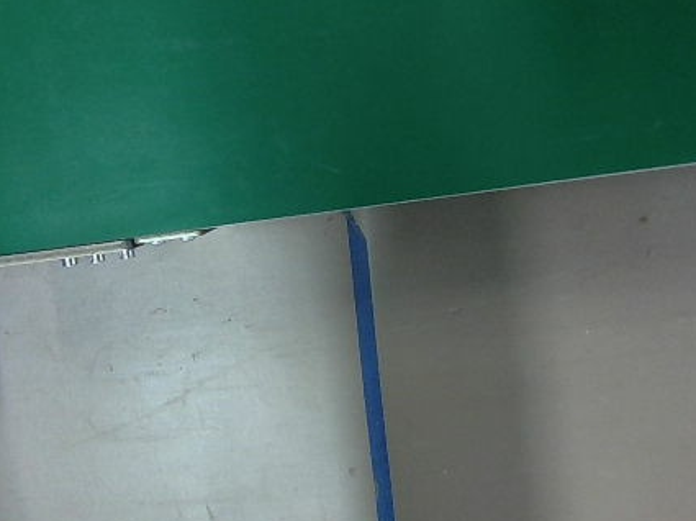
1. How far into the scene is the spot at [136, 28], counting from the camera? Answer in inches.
about 13.7 inches
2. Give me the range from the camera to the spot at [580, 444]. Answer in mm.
about 446 millimeters
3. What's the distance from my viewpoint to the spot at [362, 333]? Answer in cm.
about 43.6 centimeters
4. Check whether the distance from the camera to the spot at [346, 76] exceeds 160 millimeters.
yep
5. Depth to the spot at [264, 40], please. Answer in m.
about 0.349 meters
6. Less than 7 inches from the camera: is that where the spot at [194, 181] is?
nope
